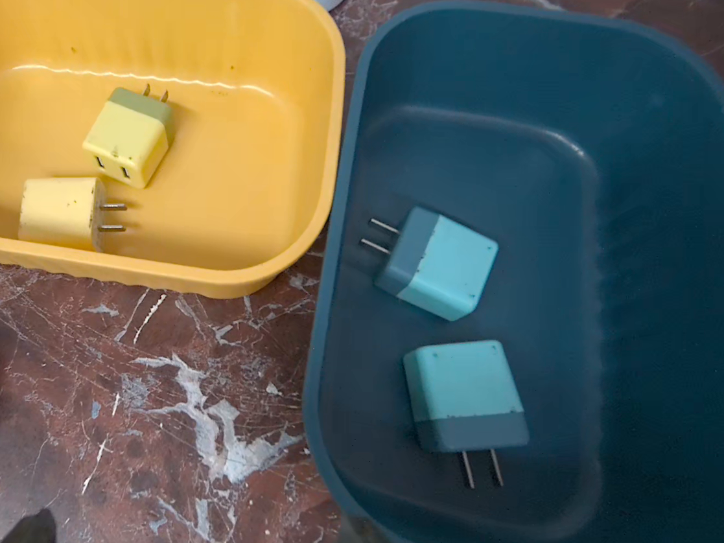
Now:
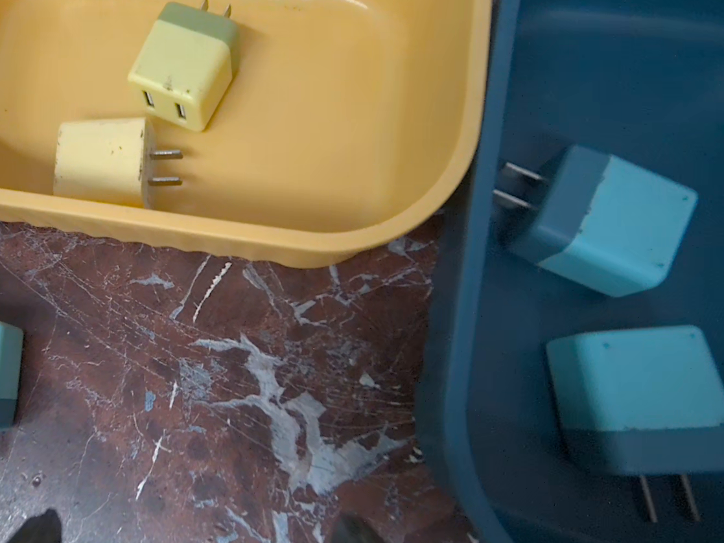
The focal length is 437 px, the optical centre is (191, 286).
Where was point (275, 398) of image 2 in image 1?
[199, 405]
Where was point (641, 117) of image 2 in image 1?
[471, 186]
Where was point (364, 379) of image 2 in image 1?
[270, 388]
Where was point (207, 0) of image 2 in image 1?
[149, 85]
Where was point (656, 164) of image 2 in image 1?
[482, 221]
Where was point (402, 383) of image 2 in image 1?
[298, 391]
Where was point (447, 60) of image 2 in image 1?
[319, 144]
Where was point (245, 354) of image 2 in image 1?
[176, 369]
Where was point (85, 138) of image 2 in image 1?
[45, 192]
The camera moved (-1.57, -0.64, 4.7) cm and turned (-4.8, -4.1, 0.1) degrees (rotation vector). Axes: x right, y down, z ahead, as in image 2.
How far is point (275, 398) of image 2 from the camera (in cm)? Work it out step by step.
Match in image 1: (199, 405)
Lens distortion: small, but non-square pixels can throw off triangulation
Estimated depth ≈ 19.5 cm
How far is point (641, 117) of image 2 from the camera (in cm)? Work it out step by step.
Match in image 1: (471, 186)
Lens distortion: small, but non-square pixels can throw off triangulation
Estimated depth ≈ 19.4 cm
